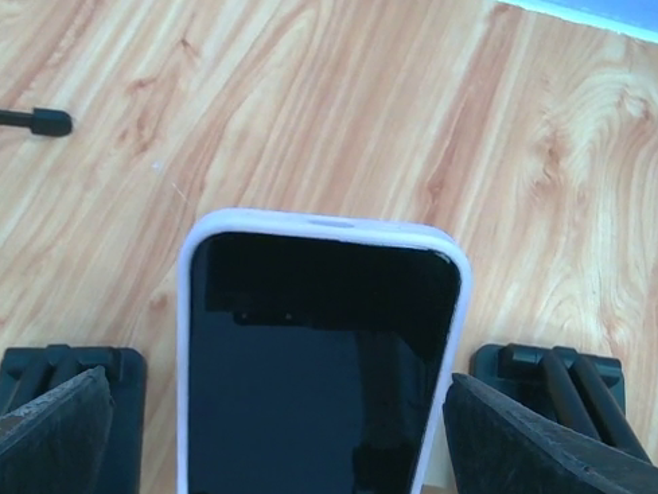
(1) Is the black phone stand at (35, 369) right of the gripper or left of it?
[A] right [B] left
Solution: B
(2) How far does the TCP still need to travel forward to reach the level of the black phone stand at (35, 369)?
[A] 3.3cm [B] 10.9cm [C] 20.0cm [D] 6.0cm
Solution: D
